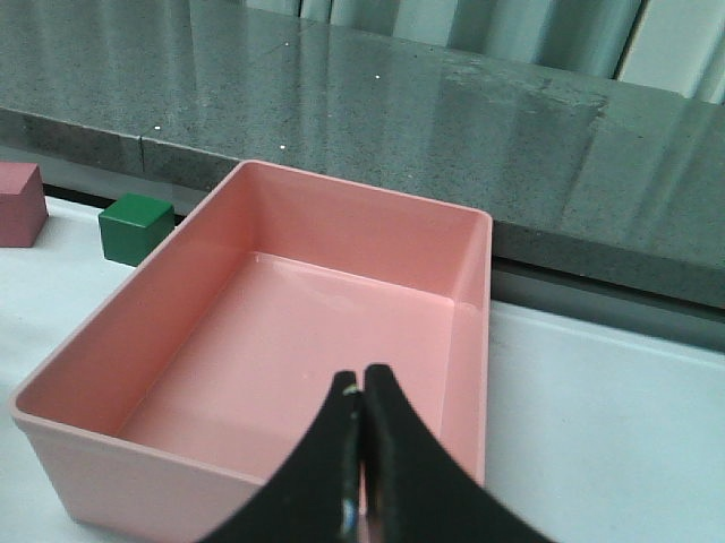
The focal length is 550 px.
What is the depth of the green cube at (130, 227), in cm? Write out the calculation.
Actual size ~ 7.2 cm
Edge pixels: (104, 254), (158, 200)
Size in pixels = sqrt((158 - 104)**2 + (254 - 200)**2) = 76 px
Depth = focal length * actual size / size in pixels = 550 * 7.2 / 76 = 52.1 cm
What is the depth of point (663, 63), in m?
0.928
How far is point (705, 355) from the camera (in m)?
0.535
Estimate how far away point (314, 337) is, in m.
0.479
